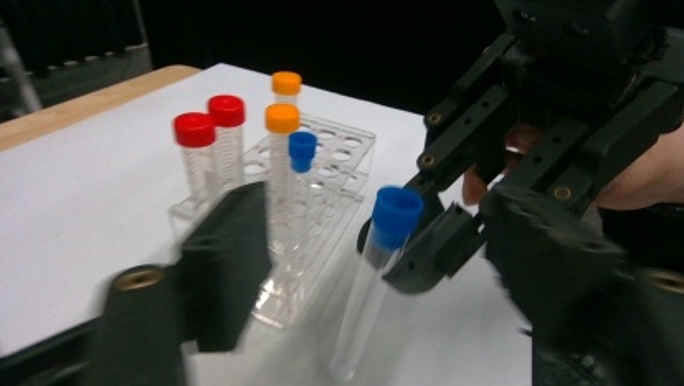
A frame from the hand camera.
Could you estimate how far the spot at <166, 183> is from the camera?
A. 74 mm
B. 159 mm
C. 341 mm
C
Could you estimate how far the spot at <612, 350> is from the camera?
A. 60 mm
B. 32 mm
A
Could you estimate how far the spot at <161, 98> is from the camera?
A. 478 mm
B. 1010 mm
A
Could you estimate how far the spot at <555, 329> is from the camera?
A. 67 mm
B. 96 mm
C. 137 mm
A
